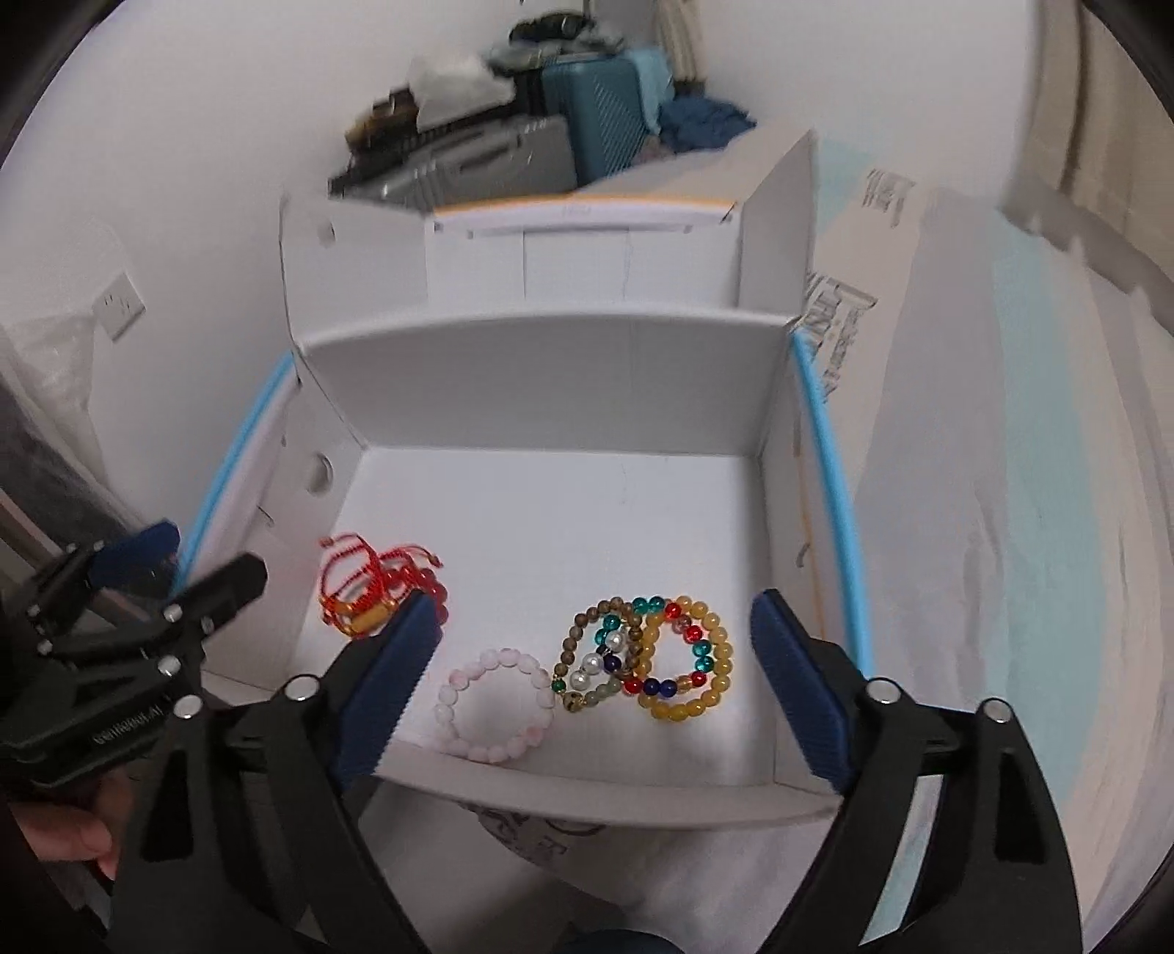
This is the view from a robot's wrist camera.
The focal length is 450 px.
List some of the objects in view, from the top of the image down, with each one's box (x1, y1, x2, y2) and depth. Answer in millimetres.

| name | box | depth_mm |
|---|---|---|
| teal suitcase | [542, 58, 648, 186] | 699 |
| dark blue cloth | [660, 96, 756, 153] | 811 |
| gray suitcase | [346, 116, 577, 214] | 668 |
| white cardboard box | [183, 131, 867, 828] | 297 |
| red string bracelet | [319, 534, 448, 638] | 270 |
| multicolored bead bracelet | [623, 595, 733, 721] | 249 |
| multicolored bead bracelet | [551, 597, 643, 713] | 242 |
| multicolored bead bracelet | [434, 648, 555, 764] | 247 |

